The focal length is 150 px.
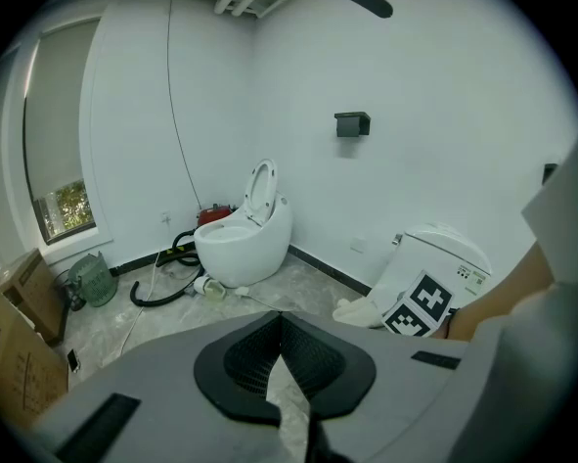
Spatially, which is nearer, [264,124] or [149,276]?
[149,276]

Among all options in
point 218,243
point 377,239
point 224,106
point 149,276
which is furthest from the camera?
point 224,106

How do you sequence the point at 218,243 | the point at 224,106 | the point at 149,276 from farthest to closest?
the point at 224,106
the point at 149,276
the point at 218,243

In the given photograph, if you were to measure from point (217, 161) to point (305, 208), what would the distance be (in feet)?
3.217

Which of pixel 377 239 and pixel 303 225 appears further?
pixel 303 225

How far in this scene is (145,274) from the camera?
0.931 m

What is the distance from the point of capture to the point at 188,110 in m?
0.921

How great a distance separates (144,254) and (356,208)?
5.945 feet

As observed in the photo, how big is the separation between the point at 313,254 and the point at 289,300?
0.461 m

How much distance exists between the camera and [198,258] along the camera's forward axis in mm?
1197

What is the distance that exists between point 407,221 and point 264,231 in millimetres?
814

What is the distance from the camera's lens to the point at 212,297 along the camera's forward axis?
80.8 cm

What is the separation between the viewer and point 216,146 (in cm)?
122.4

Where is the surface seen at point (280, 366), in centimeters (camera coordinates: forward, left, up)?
(55.7, 3.4, -65.0)

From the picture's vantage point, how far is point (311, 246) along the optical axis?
4.071 feet

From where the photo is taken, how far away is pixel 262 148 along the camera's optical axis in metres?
1.321

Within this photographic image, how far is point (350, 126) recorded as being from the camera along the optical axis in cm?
68.0

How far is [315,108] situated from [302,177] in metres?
0.516

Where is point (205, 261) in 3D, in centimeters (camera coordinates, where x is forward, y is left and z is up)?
(79.9, 49.8, -18.2)

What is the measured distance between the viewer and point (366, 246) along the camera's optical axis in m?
0.910

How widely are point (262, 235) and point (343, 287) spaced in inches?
28.65

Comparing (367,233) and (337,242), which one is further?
(337,242)

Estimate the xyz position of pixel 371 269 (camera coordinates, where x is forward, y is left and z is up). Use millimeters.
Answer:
(919, -559, -255)
